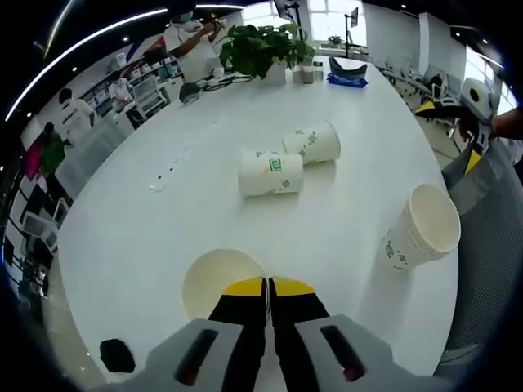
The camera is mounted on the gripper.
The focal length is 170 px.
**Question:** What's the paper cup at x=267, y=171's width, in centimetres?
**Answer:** 5.5

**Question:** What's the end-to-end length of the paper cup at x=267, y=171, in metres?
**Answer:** 0.082

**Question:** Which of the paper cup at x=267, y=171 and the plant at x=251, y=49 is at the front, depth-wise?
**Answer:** paper cup

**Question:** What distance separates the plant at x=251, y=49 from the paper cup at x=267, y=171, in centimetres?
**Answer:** 54.2

